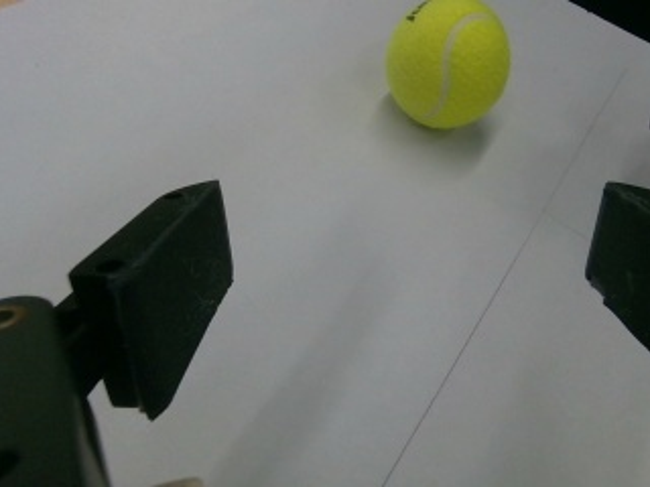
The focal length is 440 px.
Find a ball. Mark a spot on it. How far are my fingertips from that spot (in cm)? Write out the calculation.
Where the fingertips would meet: at (401, 224), depth ≈ 10.8 cm
Ball: at (449, 61), depth ≈ 20.9 cm
Ahead = object depth - fingertip depth = 20.9 - 10.8 = 10.1 cm
Right of the fingertips ≈ 2.8 cm
Down from the fingertips ≈ -8.2 cm
Distance = sqrt(ahead^2 + right^2 + down^2) = sqrt(10.1^2 + 2.8^2 + (-8.2)^2) = 13.3 cm
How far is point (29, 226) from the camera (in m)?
0.17
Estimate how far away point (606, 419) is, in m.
0.18
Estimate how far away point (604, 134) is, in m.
0.29
